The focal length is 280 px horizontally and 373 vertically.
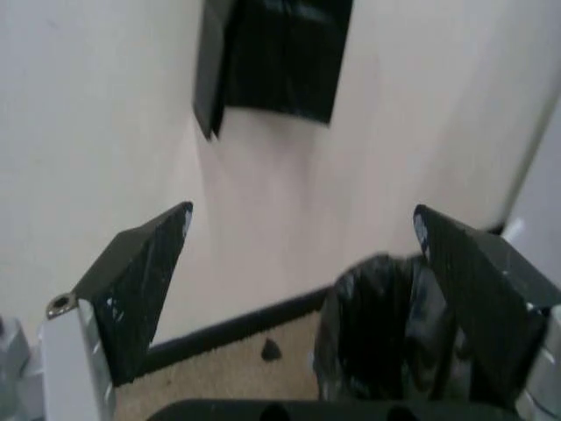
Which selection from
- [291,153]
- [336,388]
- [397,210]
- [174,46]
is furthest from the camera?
[397,210]

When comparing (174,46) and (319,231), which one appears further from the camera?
(319,231)

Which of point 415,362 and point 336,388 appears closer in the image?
point 336,388

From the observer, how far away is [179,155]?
1.468ft

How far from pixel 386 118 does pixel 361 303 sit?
0.31 meters

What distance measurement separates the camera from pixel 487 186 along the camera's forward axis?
80.7 centimetres

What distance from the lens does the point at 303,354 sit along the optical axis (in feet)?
2.08

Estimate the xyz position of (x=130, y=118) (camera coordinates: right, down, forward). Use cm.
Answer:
(-21.1, -9.8, 40.0)

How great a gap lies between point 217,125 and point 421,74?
43.3 cm

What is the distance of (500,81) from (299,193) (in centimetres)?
52.5

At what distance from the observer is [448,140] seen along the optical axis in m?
0.67

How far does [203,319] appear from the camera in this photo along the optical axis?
58.7 centimetres

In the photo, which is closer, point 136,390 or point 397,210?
point 136,390

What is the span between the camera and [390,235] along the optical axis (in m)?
0.72

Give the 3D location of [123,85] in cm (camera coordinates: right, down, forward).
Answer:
(-21.1, -12.8, 38.1)

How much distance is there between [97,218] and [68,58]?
0.573 feet

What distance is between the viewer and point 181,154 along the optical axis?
450mm

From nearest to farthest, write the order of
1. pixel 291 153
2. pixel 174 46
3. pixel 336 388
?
pixel 336 388 < pixel 174 46 < pixel 291 153

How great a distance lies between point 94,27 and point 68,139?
11.7 centimetres

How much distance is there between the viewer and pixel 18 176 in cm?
37.4

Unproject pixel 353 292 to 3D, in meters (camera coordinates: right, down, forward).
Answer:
(0.109, 0.088, 0.407)

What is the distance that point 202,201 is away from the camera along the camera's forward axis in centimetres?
49.2

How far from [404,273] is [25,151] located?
1.800 ft
